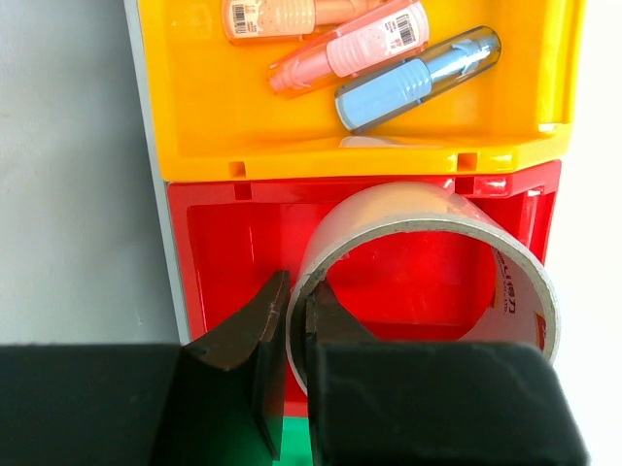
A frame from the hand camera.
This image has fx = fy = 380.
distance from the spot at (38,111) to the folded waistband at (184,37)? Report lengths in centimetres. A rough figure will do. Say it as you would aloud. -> no folded waistband in view
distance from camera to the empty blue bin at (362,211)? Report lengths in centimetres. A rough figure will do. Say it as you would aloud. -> not in this picture
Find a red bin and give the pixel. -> (224,243)
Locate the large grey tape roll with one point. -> (520,291)
